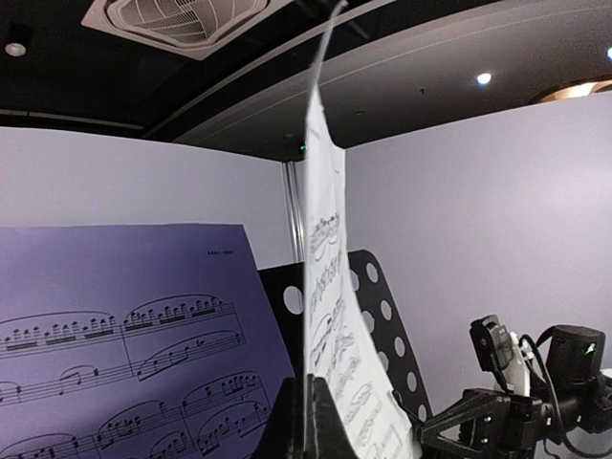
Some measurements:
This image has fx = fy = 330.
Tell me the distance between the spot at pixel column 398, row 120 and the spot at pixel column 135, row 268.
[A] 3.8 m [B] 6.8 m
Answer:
[A] 3.8 m
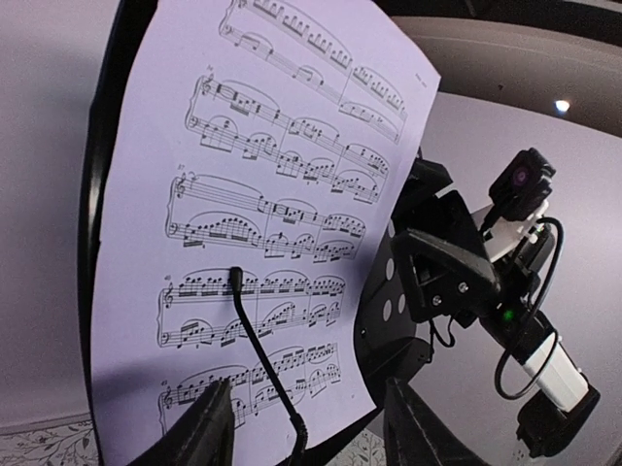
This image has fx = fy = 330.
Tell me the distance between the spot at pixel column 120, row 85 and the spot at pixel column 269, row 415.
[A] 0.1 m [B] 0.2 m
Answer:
[B] 0.2 m
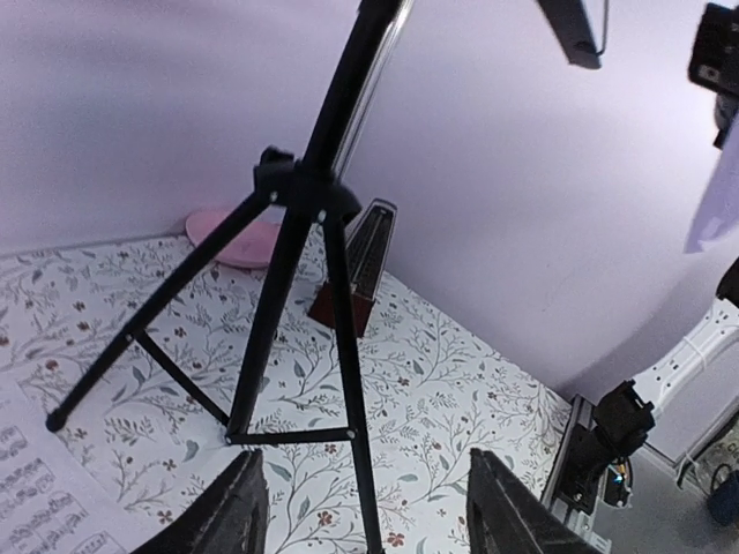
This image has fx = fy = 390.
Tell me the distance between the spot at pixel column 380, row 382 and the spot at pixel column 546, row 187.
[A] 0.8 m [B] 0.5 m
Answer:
[B] 0.5 m
